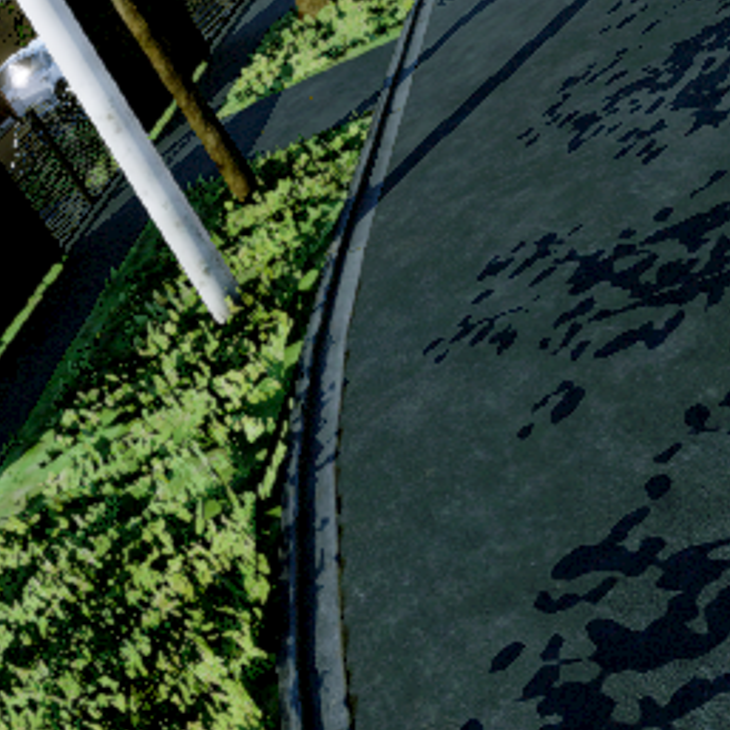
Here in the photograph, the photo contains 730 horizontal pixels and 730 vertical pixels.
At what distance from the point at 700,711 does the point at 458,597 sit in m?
1.12

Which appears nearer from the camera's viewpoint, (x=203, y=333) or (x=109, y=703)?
(x=109, y=703)

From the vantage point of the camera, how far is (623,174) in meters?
6.40

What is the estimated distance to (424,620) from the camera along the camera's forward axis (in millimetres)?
3922

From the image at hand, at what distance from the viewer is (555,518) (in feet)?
13.5

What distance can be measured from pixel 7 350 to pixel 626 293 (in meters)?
6.61

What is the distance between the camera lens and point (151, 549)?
17.3 feet

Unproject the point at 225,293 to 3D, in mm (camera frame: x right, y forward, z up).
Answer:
(-1127, 7192, 514)

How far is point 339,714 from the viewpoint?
3689mm

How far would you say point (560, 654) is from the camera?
137 inches

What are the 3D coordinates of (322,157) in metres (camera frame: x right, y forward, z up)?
(-0.52, 9.67, 2.00)

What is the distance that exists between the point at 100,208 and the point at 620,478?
9684 millimetres

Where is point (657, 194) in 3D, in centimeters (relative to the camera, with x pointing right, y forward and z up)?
(165, 600, 93)

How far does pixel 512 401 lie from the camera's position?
4935 millimetres

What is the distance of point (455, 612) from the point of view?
3.89 meters

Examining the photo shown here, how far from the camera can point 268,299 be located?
24.2 feet

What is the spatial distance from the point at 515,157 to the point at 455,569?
415 cm

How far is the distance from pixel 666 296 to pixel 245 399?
268cm

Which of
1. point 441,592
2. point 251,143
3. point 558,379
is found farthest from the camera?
point 251,143

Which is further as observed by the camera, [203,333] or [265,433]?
[203,333]

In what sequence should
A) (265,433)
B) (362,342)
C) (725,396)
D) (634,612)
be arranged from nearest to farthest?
(634,612), (725,396), (265,433), (362,342)

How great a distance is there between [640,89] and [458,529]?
4.28 metres

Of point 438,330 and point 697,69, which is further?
point 697,69
